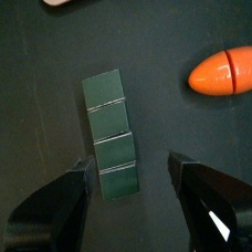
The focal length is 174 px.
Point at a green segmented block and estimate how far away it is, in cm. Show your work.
Pixel: (108, 135)
Edges: (91, 126), (126, 115)
Size in pixels = √((126 - 91)² + (126 - 115)²) = 37 px
Physical size ≈ 3.4 cm
Distance from the camera = focal length × physical size / size in pixels = 174 × 3.4 / 37 = 16.0 cm
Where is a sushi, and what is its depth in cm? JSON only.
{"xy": [229, 71], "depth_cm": 17.6}
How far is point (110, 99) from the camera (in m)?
0.163
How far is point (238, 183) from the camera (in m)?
0.089
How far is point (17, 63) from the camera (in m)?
0.192
